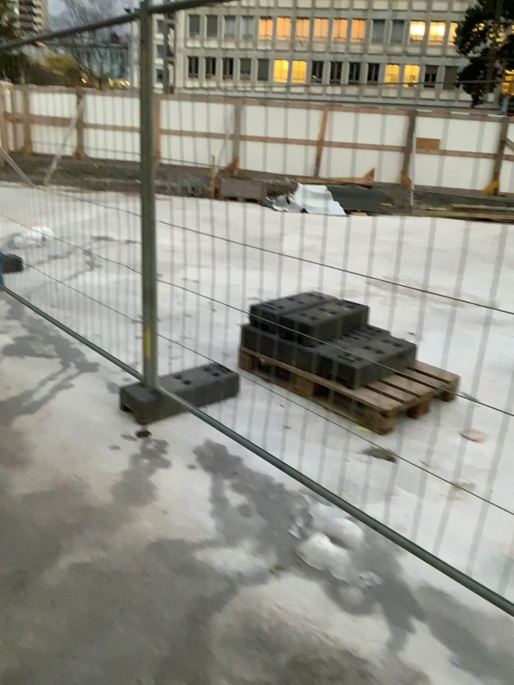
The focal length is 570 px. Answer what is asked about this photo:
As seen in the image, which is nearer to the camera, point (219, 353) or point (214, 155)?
point (214, 155)

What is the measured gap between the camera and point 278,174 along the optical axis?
2.16 metres

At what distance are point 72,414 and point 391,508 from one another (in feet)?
5.58

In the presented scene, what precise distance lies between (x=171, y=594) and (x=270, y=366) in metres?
1.77

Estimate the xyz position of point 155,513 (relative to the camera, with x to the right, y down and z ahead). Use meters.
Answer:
(-0.40, 0.72, 2.28)

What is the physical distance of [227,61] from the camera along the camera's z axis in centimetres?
214

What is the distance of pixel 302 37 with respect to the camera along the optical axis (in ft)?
6.19

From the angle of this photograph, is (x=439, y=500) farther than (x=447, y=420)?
No

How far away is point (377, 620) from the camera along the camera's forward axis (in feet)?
5.98

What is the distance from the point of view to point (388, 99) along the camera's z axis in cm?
168

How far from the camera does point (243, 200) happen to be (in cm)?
227

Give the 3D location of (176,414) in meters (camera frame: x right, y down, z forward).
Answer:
(-0.43, 0.43, 3.07)

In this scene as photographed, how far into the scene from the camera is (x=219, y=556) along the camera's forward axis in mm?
2072

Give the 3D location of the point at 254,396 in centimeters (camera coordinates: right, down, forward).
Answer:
(-1, 36, 333)

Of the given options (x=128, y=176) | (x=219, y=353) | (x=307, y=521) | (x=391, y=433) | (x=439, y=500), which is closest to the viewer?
(x=307, y=521)

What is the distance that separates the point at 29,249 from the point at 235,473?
2.43m

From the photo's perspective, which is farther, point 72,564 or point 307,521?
point 307,521

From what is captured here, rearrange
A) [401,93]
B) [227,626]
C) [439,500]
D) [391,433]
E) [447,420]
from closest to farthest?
1. [401,93]
2. [227,626]
3. [439,500]
4. [391,433]
5. [447,420]

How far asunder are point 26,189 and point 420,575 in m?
3.32

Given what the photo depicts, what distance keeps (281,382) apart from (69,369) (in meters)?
1.33

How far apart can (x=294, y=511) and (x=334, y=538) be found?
0.70ft

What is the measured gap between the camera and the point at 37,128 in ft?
11.9

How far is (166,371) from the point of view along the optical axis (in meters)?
3.45
